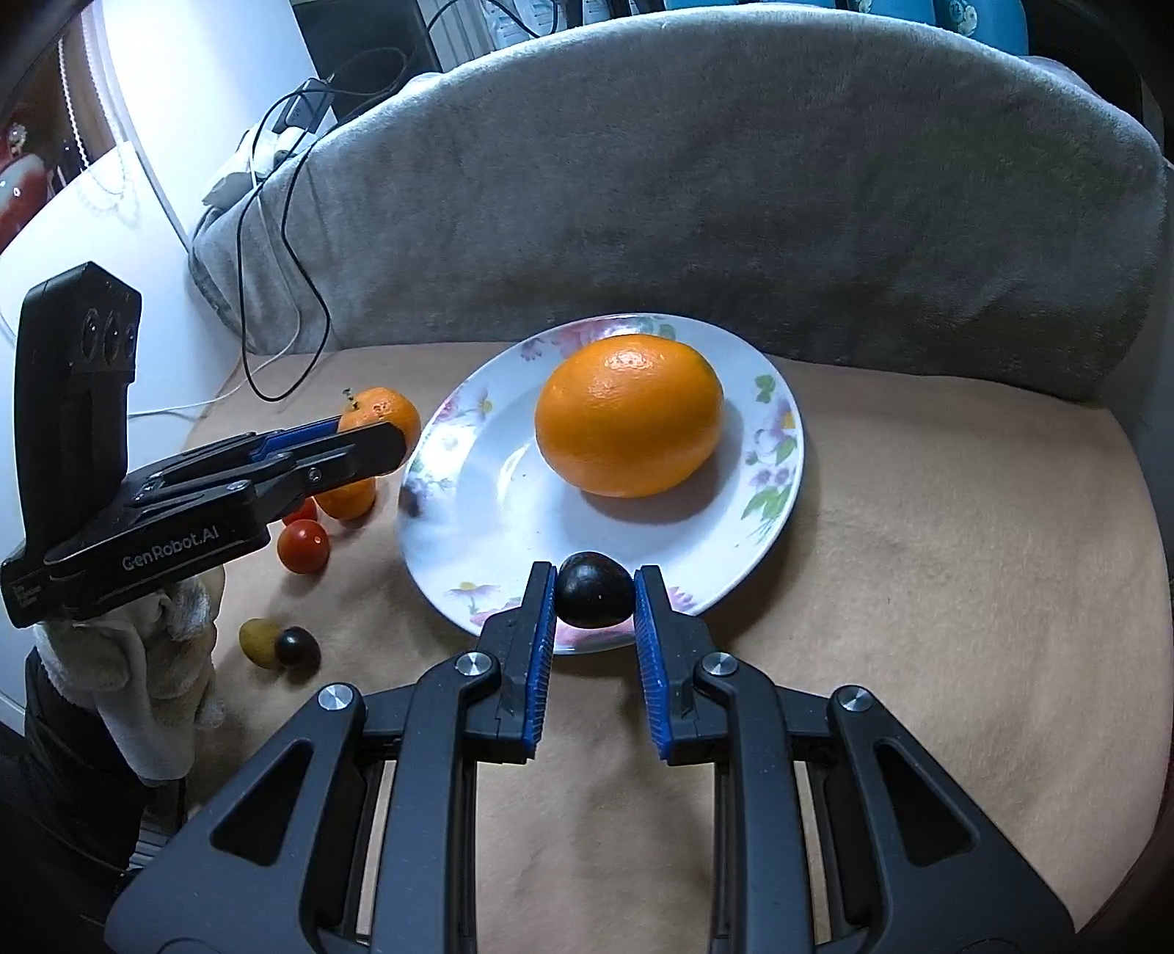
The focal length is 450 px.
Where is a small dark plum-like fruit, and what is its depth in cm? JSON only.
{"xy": [595, 589], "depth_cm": 11.4}
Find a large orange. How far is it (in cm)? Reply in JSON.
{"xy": [629, 415], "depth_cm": 15.6}
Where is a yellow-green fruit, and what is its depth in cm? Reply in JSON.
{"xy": [257, 641], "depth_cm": 17.3}
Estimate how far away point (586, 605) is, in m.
0.113
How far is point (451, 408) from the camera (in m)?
0.234
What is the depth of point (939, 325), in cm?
17.4
